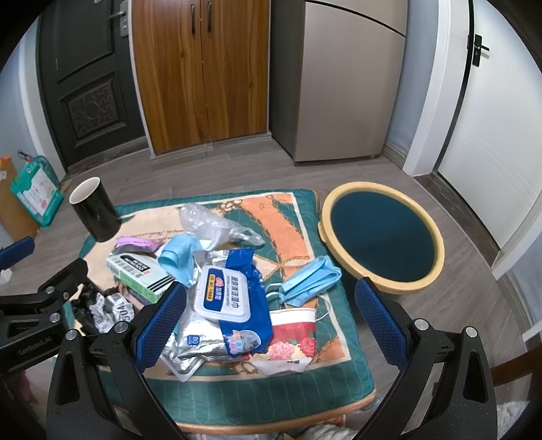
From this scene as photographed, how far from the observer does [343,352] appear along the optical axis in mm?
216

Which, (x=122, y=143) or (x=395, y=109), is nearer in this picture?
(x=395, y=109)

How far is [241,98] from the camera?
0.84m

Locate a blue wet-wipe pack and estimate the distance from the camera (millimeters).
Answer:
(230, 298), 226 millimeters

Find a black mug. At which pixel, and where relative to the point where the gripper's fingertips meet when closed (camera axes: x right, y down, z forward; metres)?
(93, 211), offset (-0.335, -0.060, 0.156)

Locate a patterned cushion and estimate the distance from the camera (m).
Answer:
(339, 355), 0.213 m

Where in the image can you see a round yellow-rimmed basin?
[382, 237]

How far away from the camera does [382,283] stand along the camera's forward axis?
0.26m

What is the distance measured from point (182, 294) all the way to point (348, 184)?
15.54 inches

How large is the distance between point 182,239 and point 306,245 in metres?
0.19

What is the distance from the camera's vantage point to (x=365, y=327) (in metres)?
0.45

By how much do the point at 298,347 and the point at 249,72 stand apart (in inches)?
39.14

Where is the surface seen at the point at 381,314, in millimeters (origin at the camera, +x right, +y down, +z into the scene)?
(49, 40, 77)

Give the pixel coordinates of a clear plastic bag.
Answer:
(206, 221)

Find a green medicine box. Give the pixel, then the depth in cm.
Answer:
(138, 276), 23.9 cm

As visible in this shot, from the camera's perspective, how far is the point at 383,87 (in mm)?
729

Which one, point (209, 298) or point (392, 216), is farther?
point (392, 216)

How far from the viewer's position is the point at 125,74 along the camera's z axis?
834 millimetres

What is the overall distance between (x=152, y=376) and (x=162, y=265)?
0.16 m

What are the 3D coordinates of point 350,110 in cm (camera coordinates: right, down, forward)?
(35.5, -50.6, 78.8)

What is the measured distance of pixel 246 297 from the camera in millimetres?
239

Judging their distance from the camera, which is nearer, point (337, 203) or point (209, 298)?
point (209, 298)

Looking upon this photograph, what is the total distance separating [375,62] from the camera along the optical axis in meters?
0.63
